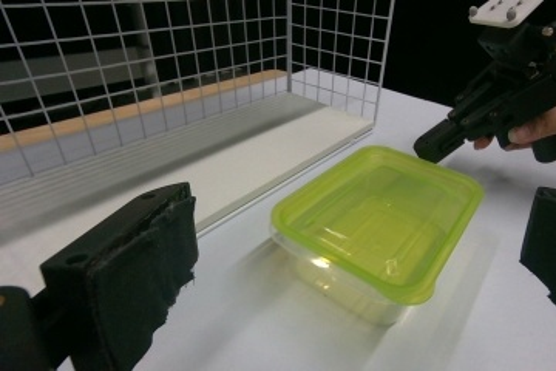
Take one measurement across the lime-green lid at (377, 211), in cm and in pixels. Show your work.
True span: about 11.4 cm
Opposite edges: (315, 179), (452, 250)
Span in the image = sqrt((452 - 315)^2 + (250 - 179)^2) = 154 px
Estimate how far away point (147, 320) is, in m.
0.069
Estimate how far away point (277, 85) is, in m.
0.576
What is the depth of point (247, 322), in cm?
20.8
